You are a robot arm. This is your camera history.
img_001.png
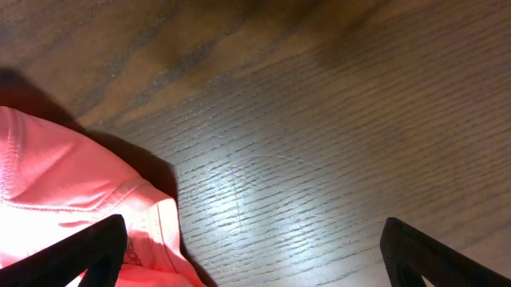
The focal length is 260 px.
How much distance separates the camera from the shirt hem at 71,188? 13.8 centimetres
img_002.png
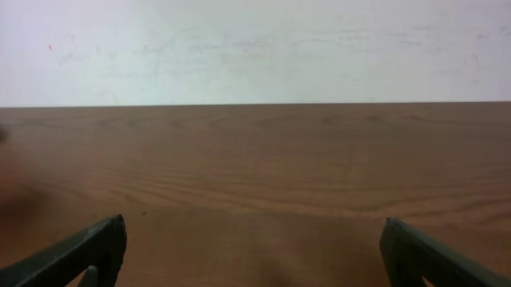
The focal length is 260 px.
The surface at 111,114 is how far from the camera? 66.5 centimetres
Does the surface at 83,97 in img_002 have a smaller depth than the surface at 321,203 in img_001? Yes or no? No
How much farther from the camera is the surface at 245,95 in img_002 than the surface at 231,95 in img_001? 47.7 centimetres
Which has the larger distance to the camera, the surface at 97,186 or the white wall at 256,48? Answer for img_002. The white wall at 256,48
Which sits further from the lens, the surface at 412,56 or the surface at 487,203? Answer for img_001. The surface at 487,203
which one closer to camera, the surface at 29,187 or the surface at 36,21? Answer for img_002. The surface at 29,187
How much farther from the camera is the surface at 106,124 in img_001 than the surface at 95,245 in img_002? 7.9 centimetres
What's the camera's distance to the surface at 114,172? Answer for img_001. 14.8 centimetres
